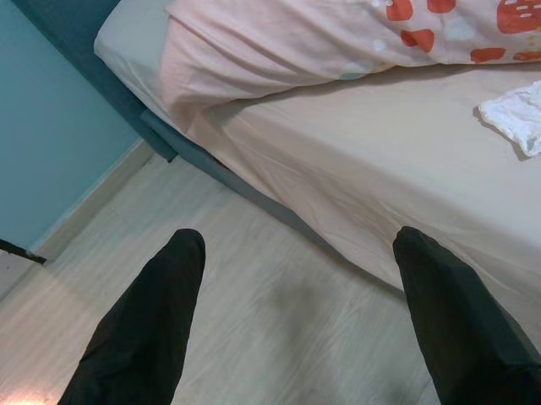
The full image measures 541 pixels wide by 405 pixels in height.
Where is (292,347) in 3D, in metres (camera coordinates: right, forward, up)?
(0.038, 0.690, -0.291)

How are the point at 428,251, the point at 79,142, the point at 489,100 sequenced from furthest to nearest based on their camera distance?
the point at 79,142 > the point at 489,100 > the point at 428,251

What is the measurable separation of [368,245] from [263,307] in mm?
369

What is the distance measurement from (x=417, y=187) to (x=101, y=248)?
0.880 metres

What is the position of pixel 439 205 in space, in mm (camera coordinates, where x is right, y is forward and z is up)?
(154, 320, -3)

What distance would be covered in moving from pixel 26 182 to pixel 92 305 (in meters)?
0.340

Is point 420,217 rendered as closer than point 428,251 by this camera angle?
No

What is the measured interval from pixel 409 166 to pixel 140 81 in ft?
1.631

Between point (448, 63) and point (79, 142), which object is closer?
point (448, 63)

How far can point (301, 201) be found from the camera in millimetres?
492

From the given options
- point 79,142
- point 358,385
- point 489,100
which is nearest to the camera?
point 489,100

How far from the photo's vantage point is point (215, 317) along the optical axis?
0.766 metres

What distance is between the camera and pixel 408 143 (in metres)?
0.346

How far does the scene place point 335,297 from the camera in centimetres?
71.2

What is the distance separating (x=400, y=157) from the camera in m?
0.344

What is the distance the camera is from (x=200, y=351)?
2.421 ft

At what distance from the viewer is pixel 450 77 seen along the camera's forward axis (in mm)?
361

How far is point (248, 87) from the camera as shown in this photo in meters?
0.395

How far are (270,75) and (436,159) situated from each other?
0.629 feet

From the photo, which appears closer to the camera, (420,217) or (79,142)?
(420,217)

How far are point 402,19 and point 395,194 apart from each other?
0.161 metres

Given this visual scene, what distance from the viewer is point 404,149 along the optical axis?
0.345 metres

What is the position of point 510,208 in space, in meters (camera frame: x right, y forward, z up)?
(0.202, 0.293, -0.006)
